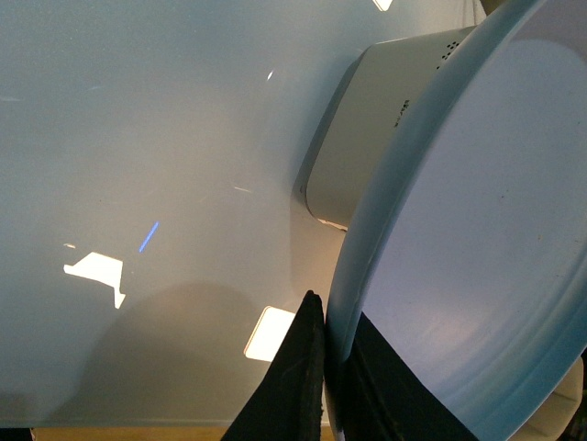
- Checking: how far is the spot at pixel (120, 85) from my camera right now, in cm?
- 32.0 cm
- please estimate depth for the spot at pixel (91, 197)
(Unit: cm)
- 32.2 cm
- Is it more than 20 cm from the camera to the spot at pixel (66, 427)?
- yes
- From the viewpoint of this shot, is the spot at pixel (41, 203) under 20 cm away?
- no
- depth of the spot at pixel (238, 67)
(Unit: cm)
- 38.4 cm
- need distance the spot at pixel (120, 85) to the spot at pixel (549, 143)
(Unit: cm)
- 32.2 cm
